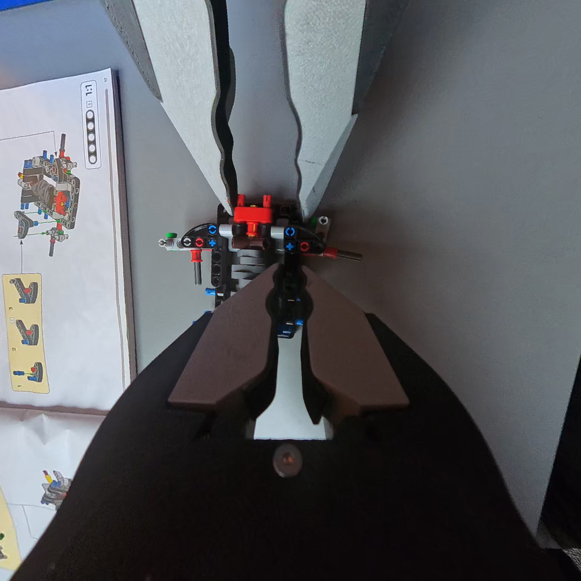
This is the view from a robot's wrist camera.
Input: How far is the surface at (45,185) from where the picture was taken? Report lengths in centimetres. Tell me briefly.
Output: The depth at the surface at (45,185) is 19.5cm.
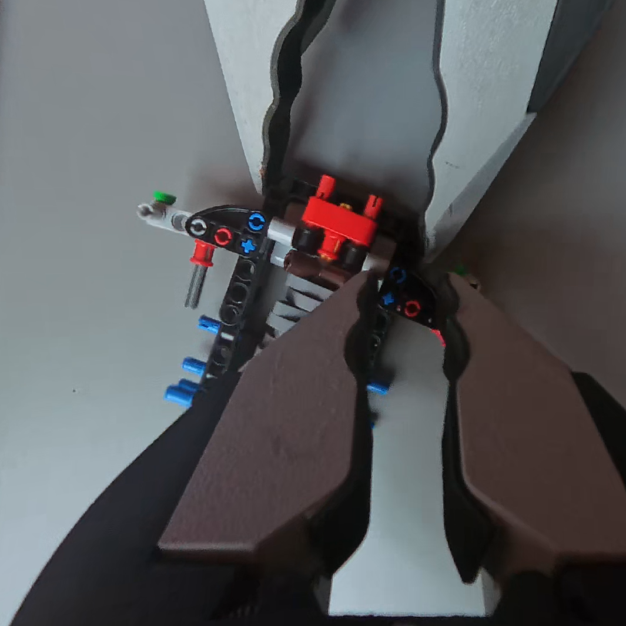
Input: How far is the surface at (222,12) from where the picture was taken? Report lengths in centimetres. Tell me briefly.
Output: The depth at the surface at (222,12) is 13.1cm.
